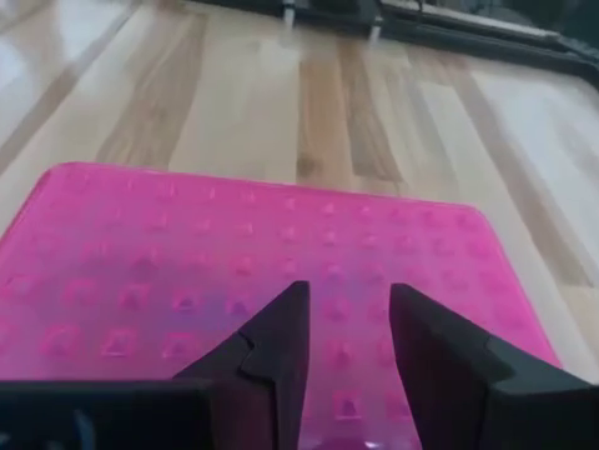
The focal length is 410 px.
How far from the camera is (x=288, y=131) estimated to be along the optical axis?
1.086 feet

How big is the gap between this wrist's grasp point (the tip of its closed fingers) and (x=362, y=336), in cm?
3.3

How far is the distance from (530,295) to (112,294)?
0.239 metres

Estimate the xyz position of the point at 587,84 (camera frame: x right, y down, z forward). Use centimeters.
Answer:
(38.9, -19.0, 53.2)

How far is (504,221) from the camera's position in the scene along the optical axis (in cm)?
29.8

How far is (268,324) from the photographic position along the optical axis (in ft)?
0.257

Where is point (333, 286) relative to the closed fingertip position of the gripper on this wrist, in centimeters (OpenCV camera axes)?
(-0.2, 0.3, 3.8)

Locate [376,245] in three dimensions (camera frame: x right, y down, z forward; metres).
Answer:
(0.032, 0.008, 0.166)

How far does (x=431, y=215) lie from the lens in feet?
0.606

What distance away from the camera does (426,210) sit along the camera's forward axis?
0.612 feet

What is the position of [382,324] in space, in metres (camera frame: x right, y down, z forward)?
(0.029, 0.035, 0.140)

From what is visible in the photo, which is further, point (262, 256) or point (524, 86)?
point (524, 86)

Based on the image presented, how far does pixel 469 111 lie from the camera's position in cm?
41.5

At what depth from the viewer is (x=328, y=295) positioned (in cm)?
14.4

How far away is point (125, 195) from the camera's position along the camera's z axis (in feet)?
0.537

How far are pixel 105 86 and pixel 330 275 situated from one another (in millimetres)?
278

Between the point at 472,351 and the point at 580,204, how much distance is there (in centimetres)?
34.2

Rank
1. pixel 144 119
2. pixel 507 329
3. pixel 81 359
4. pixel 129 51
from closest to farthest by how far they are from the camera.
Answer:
1. pixel 81 359
2. pixel 507 329
3. pixel 144 119
4. pixel 129 51

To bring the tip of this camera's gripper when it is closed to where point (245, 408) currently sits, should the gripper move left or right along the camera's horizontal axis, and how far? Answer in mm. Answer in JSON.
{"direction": "left", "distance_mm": 20}

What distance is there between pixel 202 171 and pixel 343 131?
13.0 centimetres

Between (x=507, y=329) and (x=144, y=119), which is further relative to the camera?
(x=144, y=119)

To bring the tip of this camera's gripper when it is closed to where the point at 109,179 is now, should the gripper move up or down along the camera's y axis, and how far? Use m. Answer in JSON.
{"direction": "up", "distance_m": 0.038}

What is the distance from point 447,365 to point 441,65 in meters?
0.490

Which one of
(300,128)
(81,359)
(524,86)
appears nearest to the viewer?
(81,359)

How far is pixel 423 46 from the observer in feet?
1.695

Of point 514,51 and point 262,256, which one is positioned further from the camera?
point 514,51

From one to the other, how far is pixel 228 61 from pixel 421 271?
317mm
